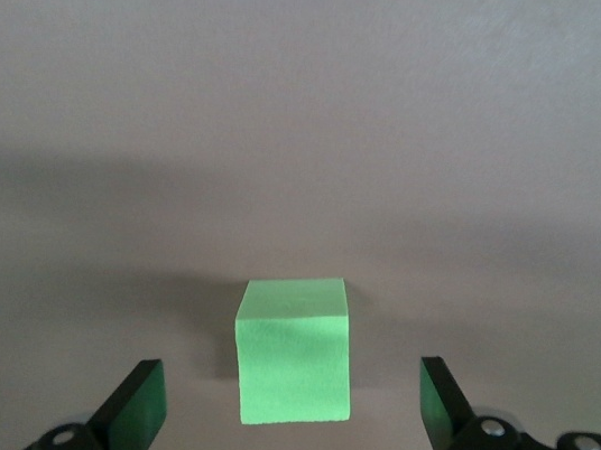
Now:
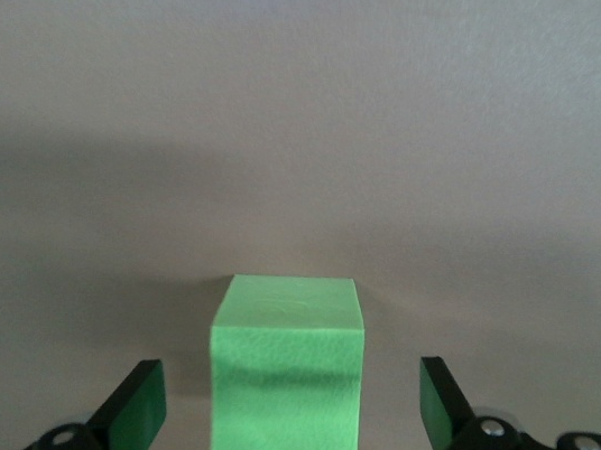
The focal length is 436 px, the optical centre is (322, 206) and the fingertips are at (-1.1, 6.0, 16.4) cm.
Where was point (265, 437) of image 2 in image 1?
[279, 401]
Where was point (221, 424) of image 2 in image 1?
[247, 393]
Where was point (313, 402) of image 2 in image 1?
[314, 372]
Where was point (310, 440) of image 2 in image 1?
[313, 402]
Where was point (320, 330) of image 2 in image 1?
[315, 318]
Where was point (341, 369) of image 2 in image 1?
[333, 347]
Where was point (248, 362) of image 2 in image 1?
[264, 344]
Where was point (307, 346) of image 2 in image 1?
[307, 331]
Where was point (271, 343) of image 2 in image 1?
[280, 329]
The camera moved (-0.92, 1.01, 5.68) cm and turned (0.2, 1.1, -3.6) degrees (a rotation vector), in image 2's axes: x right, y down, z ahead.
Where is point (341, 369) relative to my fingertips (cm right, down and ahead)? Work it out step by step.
Same point in image 1: (333, 347)
Lens distortion: small
With the camera's turn undone = (333, 347) rotated by (-0.2, -1.1, 3.6) degrees = (316, 349)
Disparity in x = 316 - 341 = -25 px
Pixels from centre = 316 - 322 = -6 px
Depth = (focal length × move right - pixels from centre × move ahead) / disparity = (436 × (-0.92) - (-6) × 5.68) / (-25) = (-401.12 - (-34.08)) / (-25) = -367.04 / (-25) = 14.7 cm
Right of the camera = (x - centre x) × depth / focal length = (341 - 322) × 14.7 / 436 = 0.6 cm
Down from the camera = (y - centre y) × depth / focal length = (369 - 206) × 14.7 / 436 = 5.5 cm
Offset = (right, down, depth) - fingertips = (0.6, 5.5, 14.7) - (-1.1, 6.0, 16.4) = (1.7, -0.5, -1.7) cm
Would the fingertips close on that exact spot? yes
